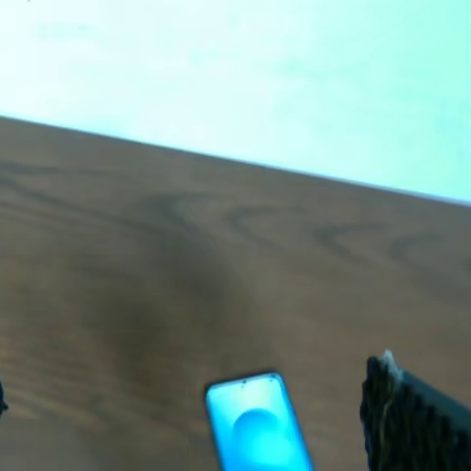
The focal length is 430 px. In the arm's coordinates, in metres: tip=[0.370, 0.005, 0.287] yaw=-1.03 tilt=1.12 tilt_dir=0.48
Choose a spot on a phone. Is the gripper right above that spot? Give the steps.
Phone: pixel (257, 436)
Spot straight below the gripper: below the picture
Offset right in the picture ≈ 0.098 m
Offset up in the picture ≈ 0.057 m
Picture right, in the arm's axes = (cos(yaw), sin(yaw)) = (cos(-1.03), sin(-1.03)) = (0.515, -0.857)
Picture up, in the arm's axes = (-sin(yaw), cos(yaw)) = (0.857, 0.515)
Move = offset right × picture right + offset up × picture up = 0.098 × (0.515, -0.857) + 0.057 × (0.857, 0.515) = (0.099, -0.055) m
Target = tip + move = (0.370, 0.005) + (0.099, -0.055) = (0.469, -0.050) m
Length of the move = √(0.099² + (-0.055)²) = 0.113 m
Lined up (within 0.02 m)? 0.113 ≥ 0.02, so no
